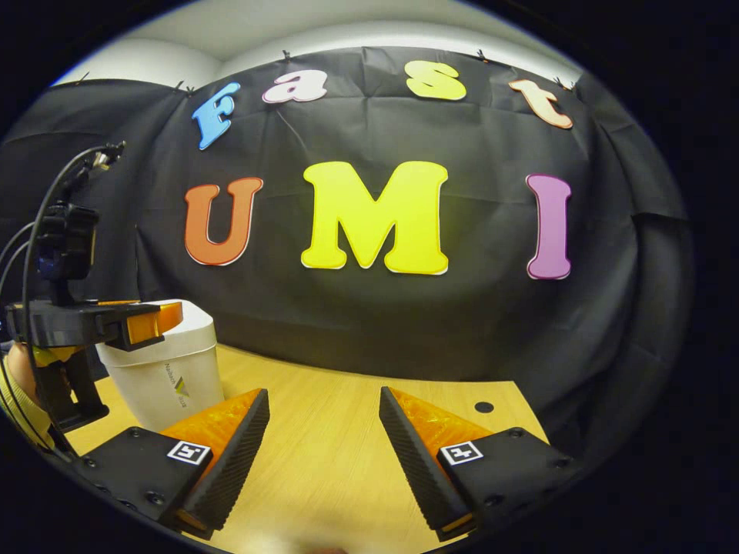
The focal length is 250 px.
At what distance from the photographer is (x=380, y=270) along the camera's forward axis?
0.588m

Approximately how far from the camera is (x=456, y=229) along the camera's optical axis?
0.544 metres

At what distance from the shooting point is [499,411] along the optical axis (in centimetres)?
46.9

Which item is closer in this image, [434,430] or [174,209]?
[434,430]

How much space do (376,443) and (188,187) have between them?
3.402 ft

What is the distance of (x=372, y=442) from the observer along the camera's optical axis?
0.389 m

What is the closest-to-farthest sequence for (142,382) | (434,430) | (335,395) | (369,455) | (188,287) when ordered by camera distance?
(434,430)
(142,382)
(369,455)
(335,395)
(188,287)

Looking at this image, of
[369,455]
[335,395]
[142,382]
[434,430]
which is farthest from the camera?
[335,395]

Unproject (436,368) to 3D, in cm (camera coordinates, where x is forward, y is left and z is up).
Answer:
(62.3, -19.4, -28.2)

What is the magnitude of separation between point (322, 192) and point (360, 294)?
1.018ft

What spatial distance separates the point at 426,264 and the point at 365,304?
0.615 feet

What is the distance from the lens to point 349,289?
606mm

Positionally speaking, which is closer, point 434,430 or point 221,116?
point 434,430

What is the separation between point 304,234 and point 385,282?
0.250 metres

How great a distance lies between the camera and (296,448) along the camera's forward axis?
34.2 centimetres

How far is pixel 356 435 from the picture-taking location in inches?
15.97

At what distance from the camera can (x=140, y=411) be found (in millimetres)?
184

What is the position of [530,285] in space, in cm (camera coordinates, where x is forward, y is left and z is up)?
(53.1, -41.4, -1.9)

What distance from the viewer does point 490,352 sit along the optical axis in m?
0.588

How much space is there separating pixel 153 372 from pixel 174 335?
0.245 feet

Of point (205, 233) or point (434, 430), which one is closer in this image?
point (434, 430)

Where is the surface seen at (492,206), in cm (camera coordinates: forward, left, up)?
(52.2, -30.4, 19.1)

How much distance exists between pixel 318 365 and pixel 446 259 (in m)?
0.493
